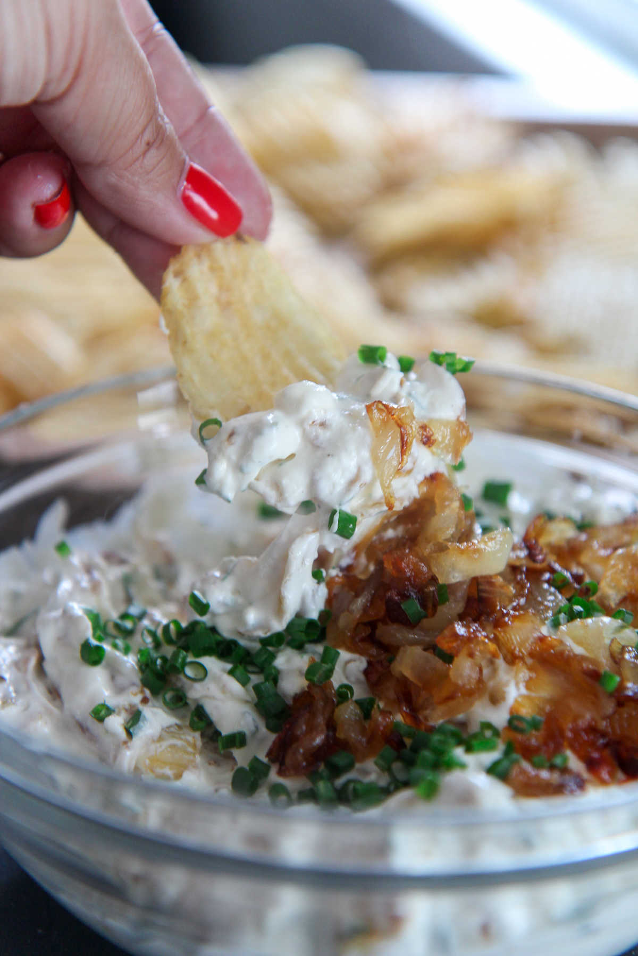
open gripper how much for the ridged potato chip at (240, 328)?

It's about 32 millimeters across.

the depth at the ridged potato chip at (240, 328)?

I'd estimate 277 millimeters.

